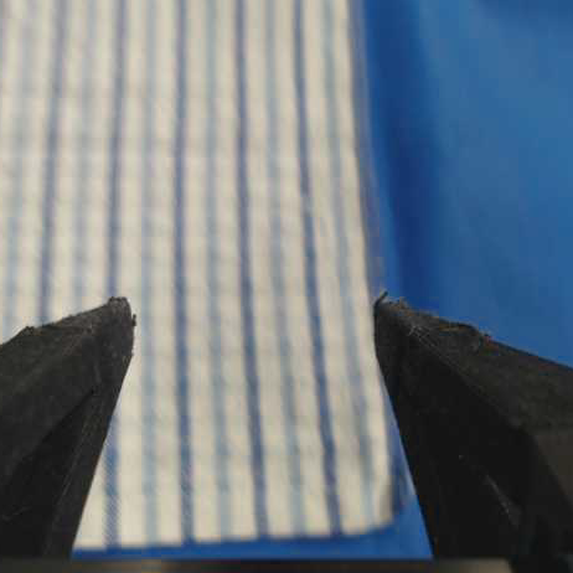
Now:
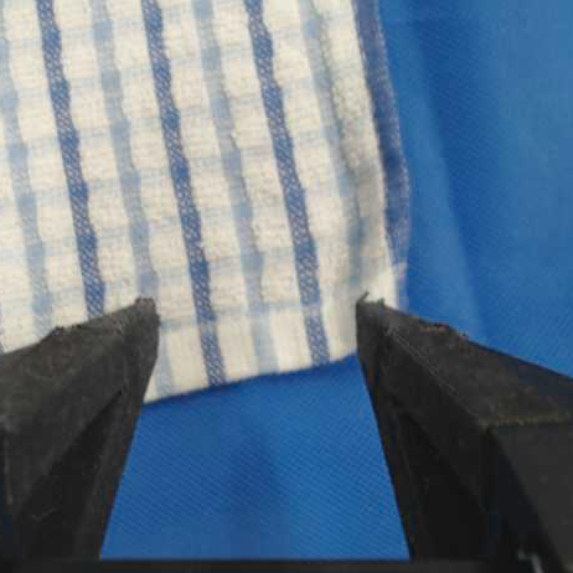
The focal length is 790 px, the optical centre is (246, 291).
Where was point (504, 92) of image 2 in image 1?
hidden
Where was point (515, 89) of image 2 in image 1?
hidden
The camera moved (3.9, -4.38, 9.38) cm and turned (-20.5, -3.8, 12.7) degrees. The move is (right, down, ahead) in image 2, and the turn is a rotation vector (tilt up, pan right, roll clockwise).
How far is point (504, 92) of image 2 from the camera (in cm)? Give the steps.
In image 1: hidden, so can't triangulate
Depth ≈ 19.9 cm
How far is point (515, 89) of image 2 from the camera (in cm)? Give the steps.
In image 1: hidden, so can't triangulate
Depth ≈ 19.9 cm
